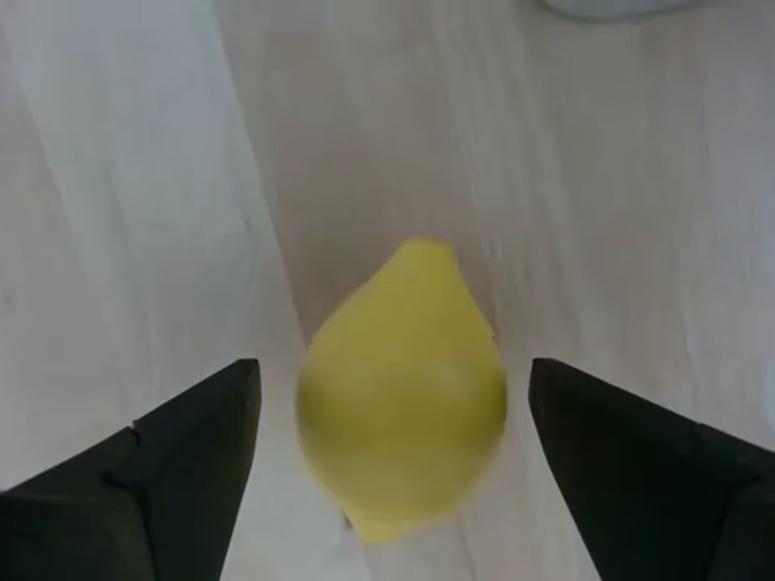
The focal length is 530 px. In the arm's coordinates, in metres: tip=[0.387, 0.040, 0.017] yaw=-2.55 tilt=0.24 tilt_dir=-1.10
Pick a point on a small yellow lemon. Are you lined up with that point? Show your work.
Small yellow lemon: at (401, 388)
Going straight down, the gripper lands at: (401, 387)
Error right in the image ≈ -0.002 m
Error up in the image ≈ 0.005 m
Image right, in the arm's axes = (cos(yaw), sin(yaw)) = (cos(-2.55), sin(-2.55)) = (-0.830, -0.558)
Image up, in the arm's axes = (-sin(yaw), cos(yaw)) = (0.558, -0.830)
Move = error right * image right + error up * image up = -0.002 * (-0.830, -0.558) + 0.005 * (0.558, -0.830) = (0.004, -0.003) m
Goal = tip + move = (0.387, 0.040) + (0.004, -0.003) = (0.391, 0.037) m
Distance to move = sqrt(0.004^2 + (-0.003)^2) = 0.005 m
Lined up (within 0.02 m)? 0.005 < 0.02, so yes
